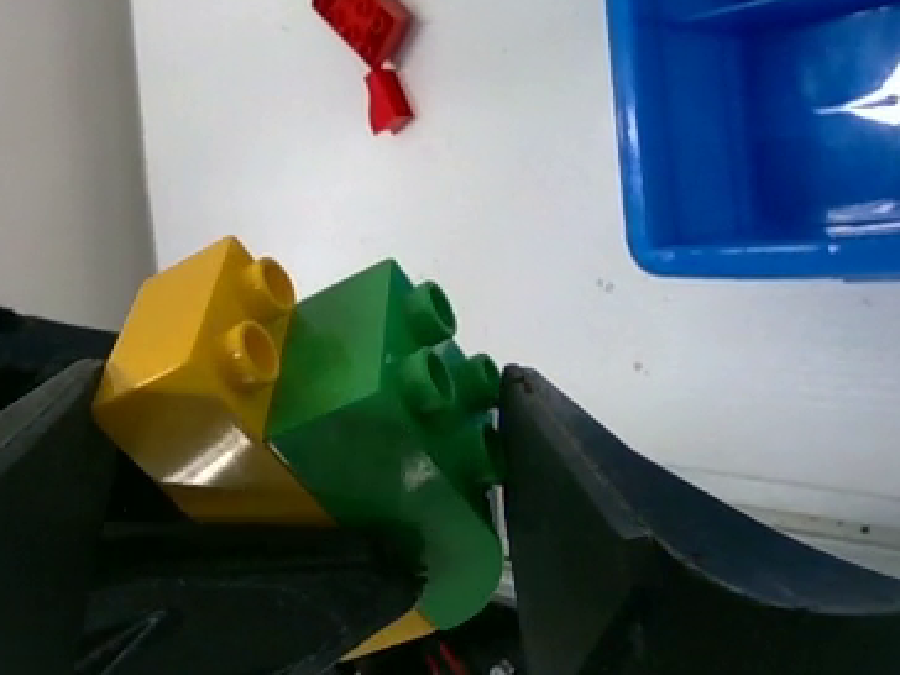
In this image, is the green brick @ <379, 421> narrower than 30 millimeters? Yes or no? no
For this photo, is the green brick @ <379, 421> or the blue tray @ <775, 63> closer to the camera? green brick
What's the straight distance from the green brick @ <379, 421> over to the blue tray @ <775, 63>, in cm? 31.8
